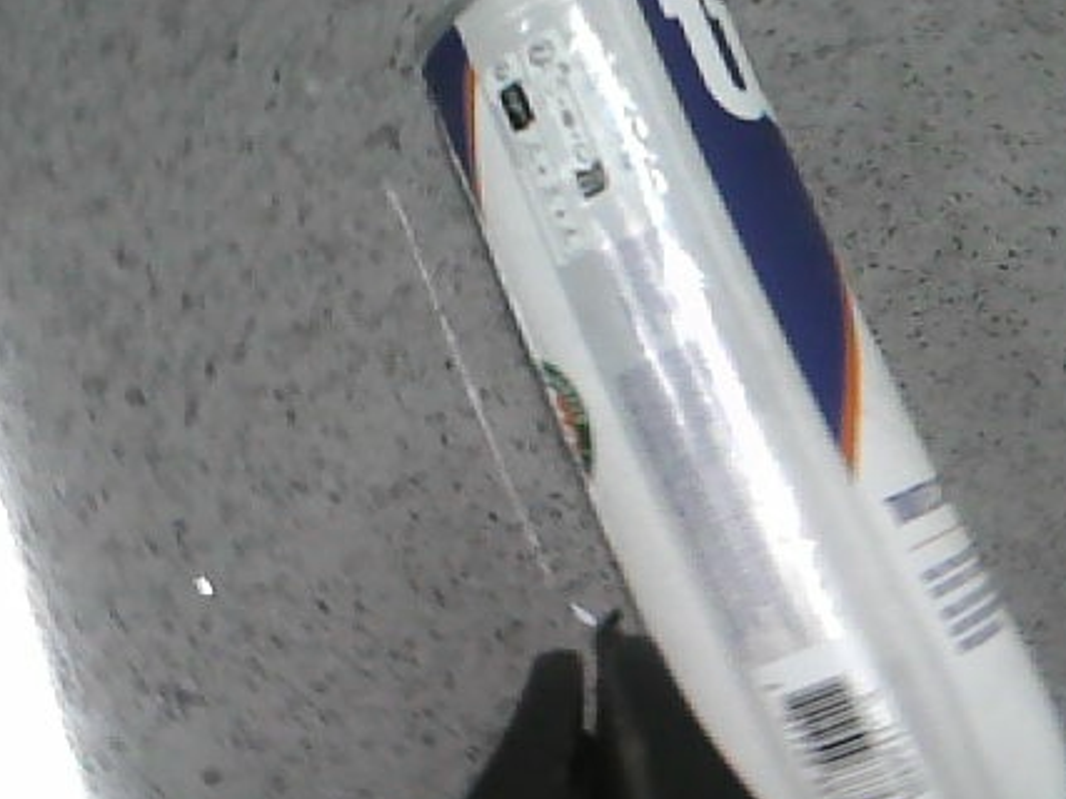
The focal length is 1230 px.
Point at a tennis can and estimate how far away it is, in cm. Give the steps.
Location: (825, 615)
Edge pixels: (587, 481), (878, 348)
Apparent size = √((878 - 587)² + (481 - 348)²) = 320 px
True size ≈ 7.0 cm
Depth = focal length · true size / apparent size = 1230 · 7.0 / 320 = 26.9 cm
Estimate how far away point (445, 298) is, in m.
0.308
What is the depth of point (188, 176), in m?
0.299
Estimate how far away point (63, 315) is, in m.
0.283
